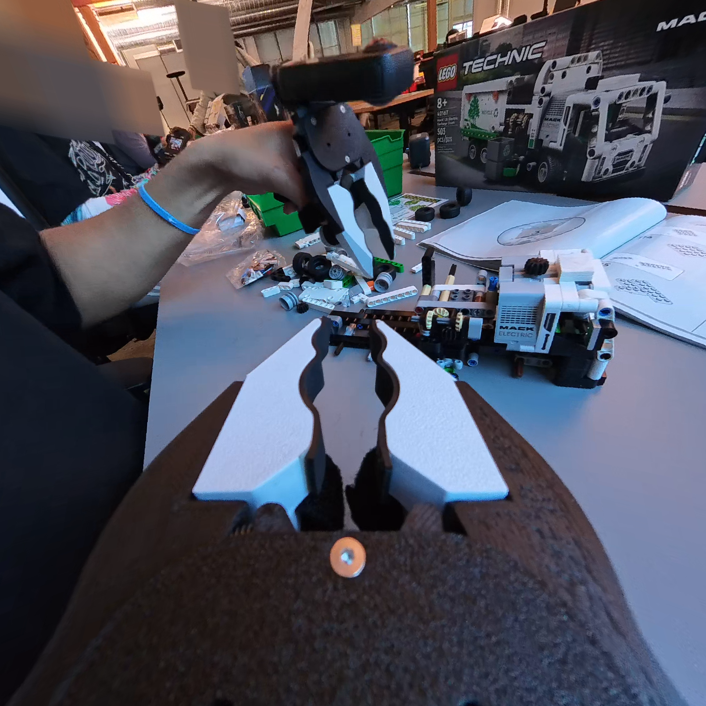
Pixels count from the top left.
sensor-to-point (680, 429) distance ... 0.164 m.
point (619, 138) or point (499, 358) nearer camera ... Point (499, 358).
range to point (265, 347) ... 0.302 m.
deeper of point (446, 482) and point (6, 466) ... Point (6, 466).
